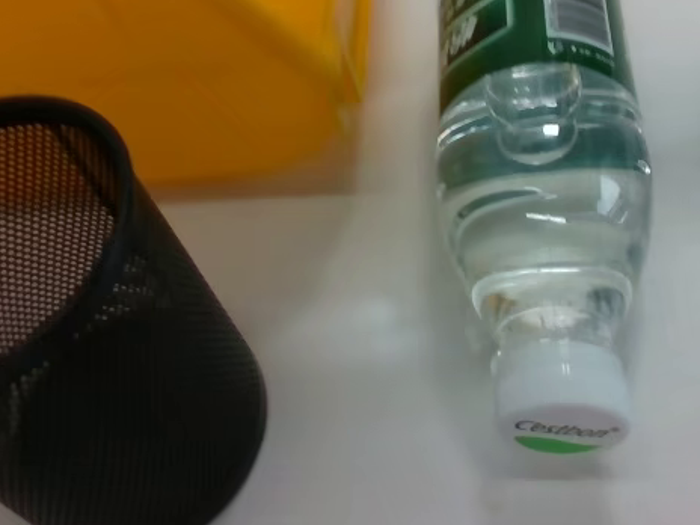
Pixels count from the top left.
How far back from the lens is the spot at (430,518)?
25.3 cm.
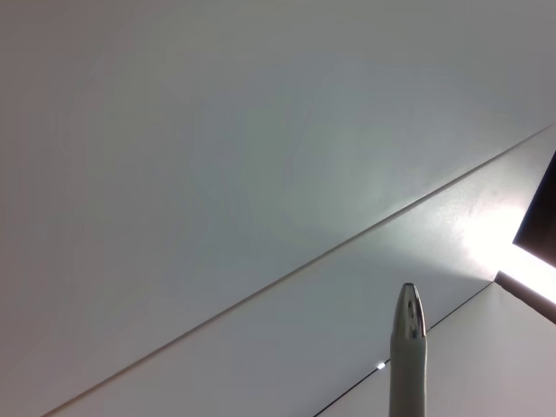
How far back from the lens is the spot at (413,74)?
52.7 cm.
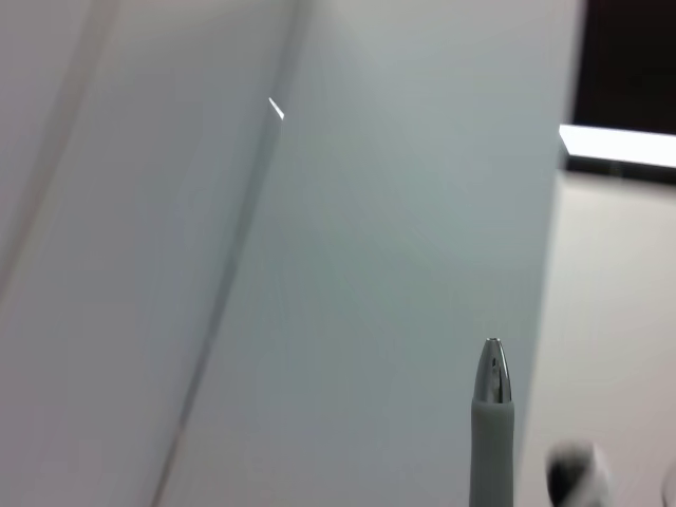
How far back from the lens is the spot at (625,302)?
259.5 cm.
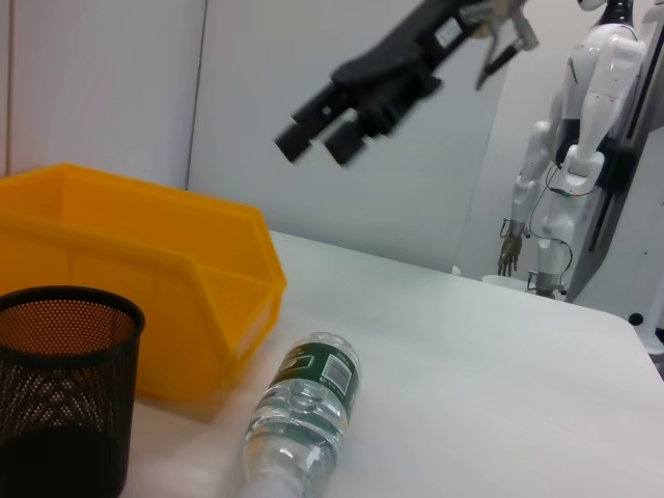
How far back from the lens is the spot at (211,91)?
86.5 cm.
